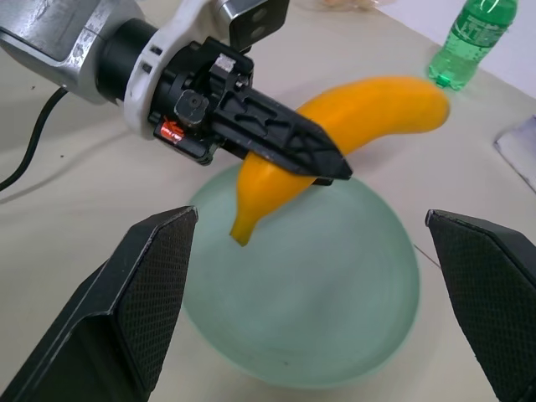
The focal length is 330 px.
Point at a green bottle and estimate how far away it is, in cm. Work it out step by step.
Position in the image: (466, 38)
Edge pixels: (451, 27), (490, 50)
Size in pixels = √((490 − 451)² + (50 − 27)²) = 45 px
Actual size ≈ 6.0 cm
Distance = focal length × actual size / size in pixels = 330 × 6.0 / 45 = 44.0 cm
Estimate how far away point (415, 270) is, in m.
0.27
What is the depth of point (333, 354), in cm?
22.6
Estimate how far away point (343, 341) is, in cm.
23.4
